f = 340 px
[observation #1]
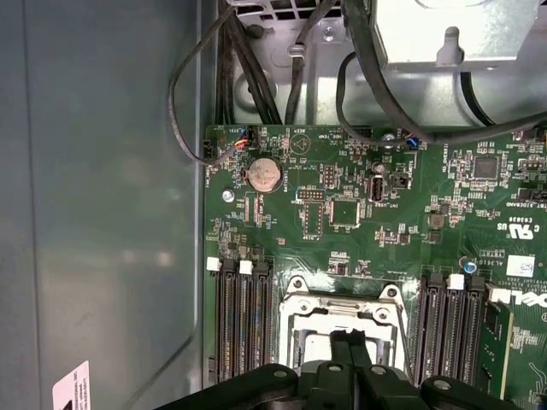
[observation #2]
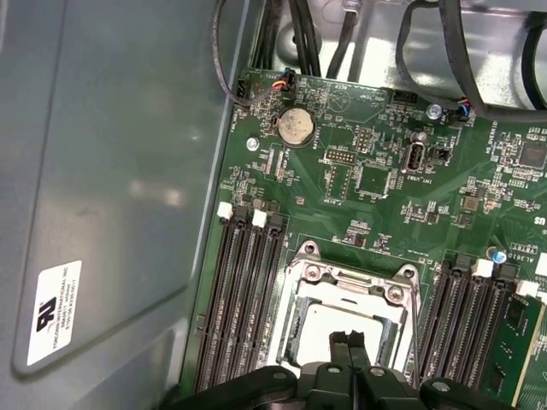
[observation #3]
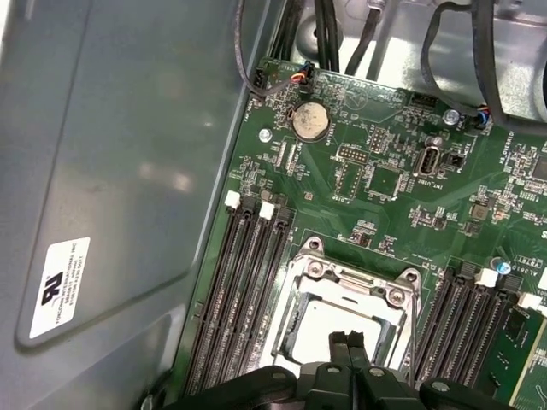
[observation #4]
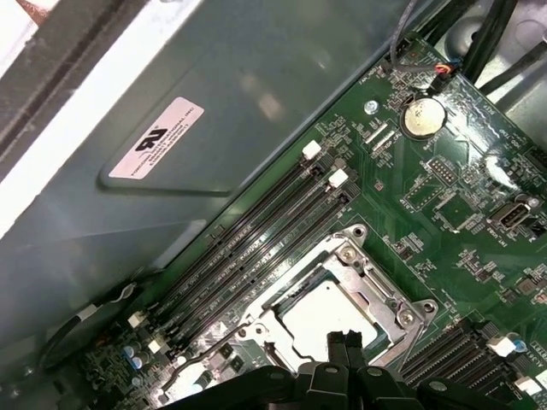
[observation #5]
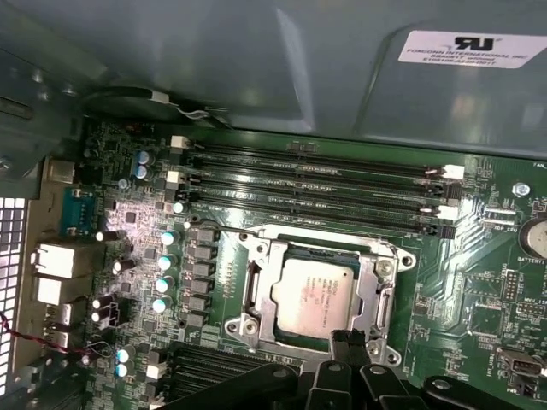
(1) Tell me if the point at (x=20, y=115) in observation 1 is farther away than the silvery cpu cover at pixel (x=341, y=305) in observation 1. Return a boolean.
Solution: False
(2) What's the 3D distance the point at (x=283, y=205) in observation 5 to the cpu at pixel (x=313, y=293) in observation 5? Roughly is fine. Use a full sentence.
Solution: The distance from the point at (x=283, y=205) in observation 5 to the cpu at pixel (x=313, y=293) in observation 5 is 5 cm.
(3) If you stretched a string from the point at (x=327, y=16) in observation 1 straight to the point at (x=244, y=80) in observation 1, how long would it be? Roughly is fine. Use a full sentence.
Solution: Measured point to point, the point at (x=327, y=16) in observation 1 and the point at (x=244, y=80) in observation 1 are 6 cm apart.
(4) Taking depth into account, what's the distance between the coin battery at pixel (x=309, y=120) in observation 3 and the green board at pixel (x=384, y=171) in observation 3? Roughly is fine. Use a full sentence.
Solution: The Euclidean distance from the coin battery at pixel (x=309, y=120) in observation 3 to the green board at pixel (x=384, y=171) in observation 3 measures 5 cm.
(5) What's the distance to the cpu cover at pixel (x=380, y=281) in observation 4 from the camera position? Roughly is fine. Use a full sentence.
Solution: Seen from the camera, the cpu cover at pixel (x=380, y=281) in observation 4 lies at a depth of 18 cm.
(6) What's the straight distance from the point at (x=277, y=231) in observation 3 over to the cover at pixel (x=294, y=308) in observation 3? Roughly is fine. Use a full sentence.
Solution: As the crow flies, the point at (x=277, y=231) in observation 3 to the cover at pixel (x=294, y=308) in observation 3 is 5 cm.
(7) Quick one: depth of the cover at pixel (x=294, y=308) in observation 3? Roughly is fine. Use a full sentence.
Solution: Relative to the camera, the cover at pixel (x=294, y=308) in observation 3 sits at a depth of 20 cm.
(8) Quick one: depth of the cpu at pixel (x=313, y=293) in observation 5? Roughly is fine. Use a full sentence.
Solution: The camera is separated from the cpu at pixel (x=313, y=293) in observation 5 by 19 cm.
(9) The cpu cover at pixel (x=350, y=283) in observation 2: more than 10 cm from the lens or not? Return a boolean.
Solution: True
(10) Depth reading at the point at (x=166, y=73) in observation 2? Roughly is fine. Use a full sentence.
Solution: The distance between the camera and the point at (x=166, y=73) in observation 2 comes out to 13 cm.
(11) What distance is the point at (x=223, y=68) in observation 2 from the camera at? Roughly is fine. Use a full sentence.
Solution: Measured from the camera, the point at (x=223, y=68) in observation 2 is 18 cm away.
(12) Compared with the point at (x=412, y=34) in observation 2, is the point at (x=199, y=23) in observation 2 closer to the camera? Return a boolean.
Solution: True
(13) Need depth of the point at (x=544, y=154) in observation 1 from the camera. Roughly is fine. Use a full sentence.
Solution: The depth of the point at (x=544, y=154) in observation 1 is 18 cm.
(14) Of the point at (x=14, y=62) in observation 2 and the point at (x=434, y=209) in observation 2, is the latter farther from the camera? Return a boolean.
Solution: True
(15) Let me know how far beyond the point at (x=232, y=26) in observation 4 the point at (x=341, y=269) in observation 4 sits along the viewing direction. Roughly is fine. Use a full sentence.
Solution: Measured from the camera, the point at (x=341, y=269) in observation 4 sits behind the point at (x=232, y=26) in observation 4 by 11 cm.
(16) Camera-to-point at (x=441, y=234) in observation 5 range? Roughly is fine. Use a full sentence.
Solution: From the look of it, the point at (x=441, y=234) in observation 5 is 17 cm from the camera.
